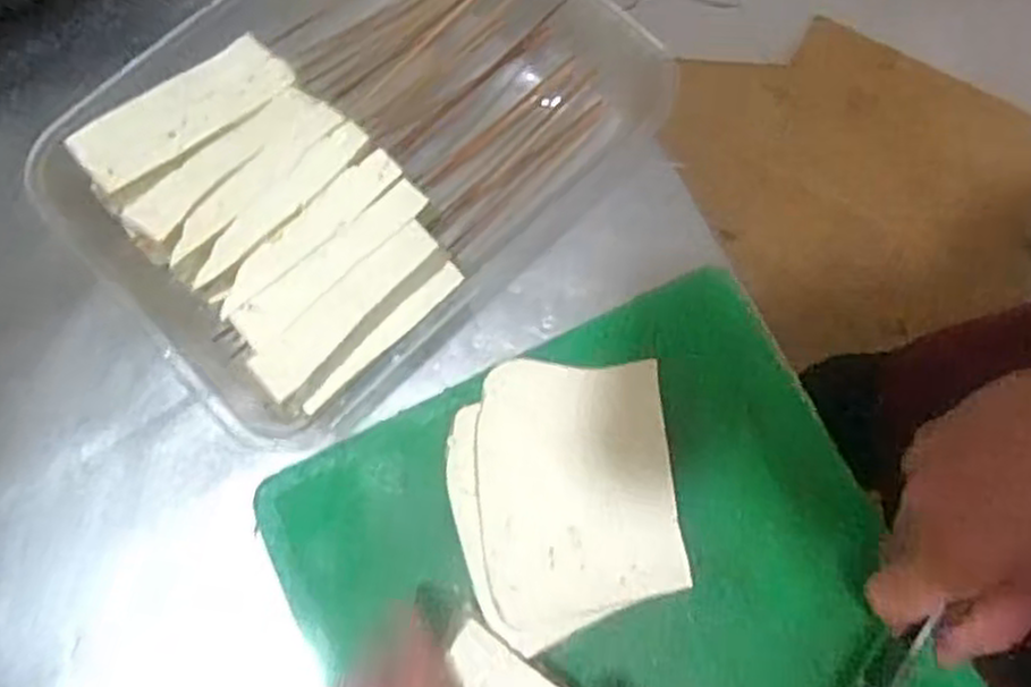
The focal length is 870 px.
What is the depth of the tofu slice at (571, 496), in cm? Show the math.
Opposite edges: (532, 360), (532, 630)
Actual size: about 14.2 cm
Size in the image = 630 - 360 = 270 px
Depth = focal length * actual size / size in the image = 870 * 14.2 / 270 = 45.8 cm
